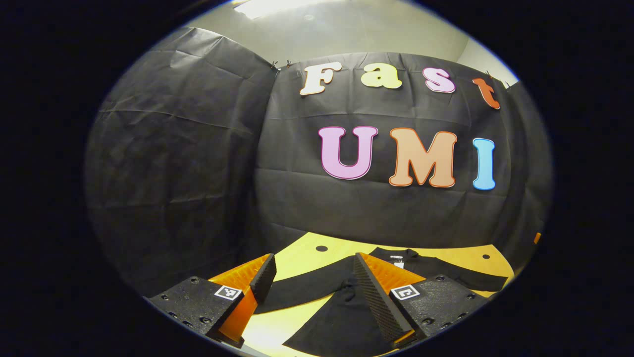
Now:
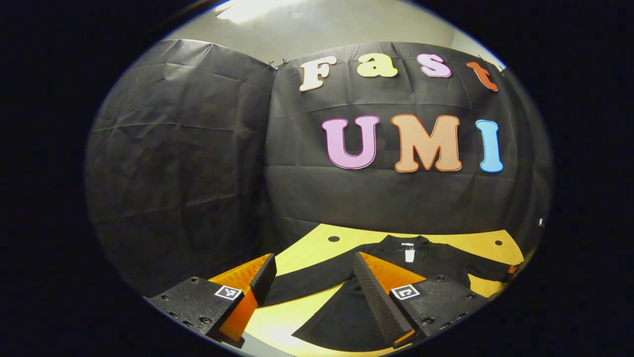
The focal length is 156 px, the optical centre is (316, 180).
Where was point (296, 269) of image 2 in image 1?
[284, 278]
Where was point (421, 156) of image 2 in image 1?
[415, 171]
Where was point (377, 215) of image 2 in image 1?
[366, 226]
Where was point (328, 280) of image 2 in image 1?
[316, 291]
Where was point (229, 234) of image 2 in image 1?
[213, 236]
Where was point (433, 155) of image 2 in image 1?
[428, 170]
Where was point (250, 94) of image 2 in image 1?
[250, 93]
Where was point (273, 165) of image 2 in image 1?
[264, 168]
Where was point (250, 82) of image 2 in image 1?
[252, 80]
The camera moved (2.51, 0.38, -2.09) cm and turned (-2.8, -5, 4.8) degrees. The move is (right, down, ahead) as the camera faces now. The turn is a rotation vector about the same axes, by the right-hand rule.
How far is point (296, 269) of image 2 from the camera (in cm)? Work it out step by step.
Match in image 1: (284, 278)
Lens distortion: too large to triangulate
Estimated depth ≈ 43.8 cm
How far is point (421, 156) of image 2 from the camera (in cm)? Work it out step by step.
Match in image 1: (415, 171)
Lens distortion: too large to triangulate
Estimated depth ≈ 58.4 cm
